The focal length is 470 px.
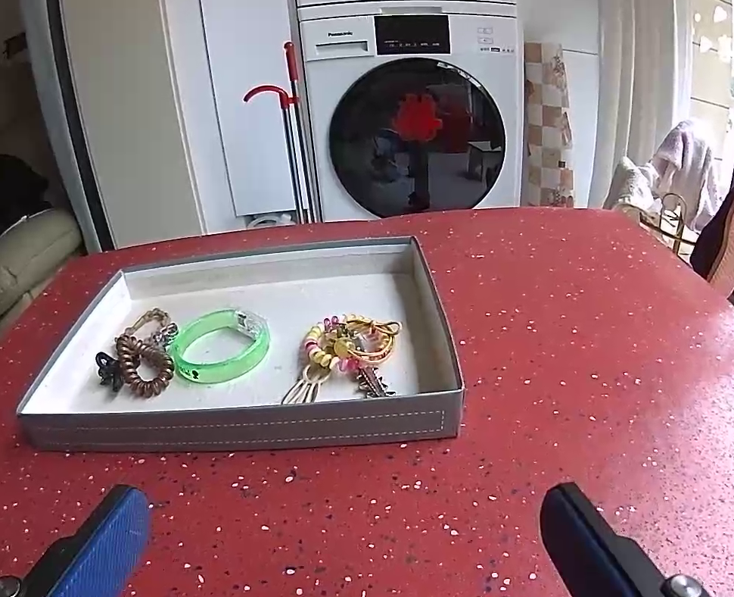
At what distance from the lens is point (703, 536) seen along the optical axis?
0.580 ft

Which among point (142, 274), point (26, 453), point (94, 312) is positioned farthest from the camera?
point (142, 274)

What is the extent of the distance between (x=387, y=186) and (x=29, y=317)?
3.429ft

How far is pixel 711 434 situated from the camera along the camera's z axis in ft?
0.771

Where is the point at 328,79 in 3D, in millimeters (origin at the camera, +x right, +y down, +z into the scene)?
(-96, -595, 1162)

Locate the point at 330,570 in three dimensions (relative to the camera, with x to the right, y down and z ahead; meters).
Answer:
(-0.016, 0.126, 0.190)

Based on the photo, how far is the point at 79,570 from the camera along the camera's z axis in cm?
6.5

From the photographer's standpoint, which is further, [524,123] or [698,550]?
[524,123]

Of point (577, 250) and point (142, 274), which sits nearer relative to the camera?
point (142, 274)

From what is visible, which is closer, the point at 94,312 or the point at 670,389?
the point at 670,389

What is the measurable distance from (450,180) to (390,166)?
0.590 feet

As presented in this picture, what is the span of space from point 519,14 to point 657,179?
2.360ft

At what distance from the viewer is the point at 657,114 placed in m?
0.926

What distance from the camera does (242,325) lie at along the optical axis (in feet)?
1.153

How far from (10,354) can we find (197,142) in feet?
2.693

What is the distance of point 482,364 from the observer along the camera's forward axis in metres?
0.316

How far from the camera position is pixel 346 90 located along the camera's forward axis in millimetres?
1179

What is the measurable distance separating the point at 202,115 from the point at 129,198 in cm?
30.0

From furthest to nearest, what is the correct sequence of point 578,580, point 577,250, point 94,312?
1. point 577,250
2. point 94,312
3. point 578,580

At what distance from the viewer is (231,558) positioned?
195mm

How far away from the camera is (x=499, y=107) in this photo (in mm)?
1207

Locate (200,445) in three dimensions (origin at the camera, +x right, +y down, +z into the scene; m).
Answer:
(-0.099, 0.085, 0.253)

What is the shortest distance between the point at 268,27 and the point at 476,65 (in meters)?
0.569
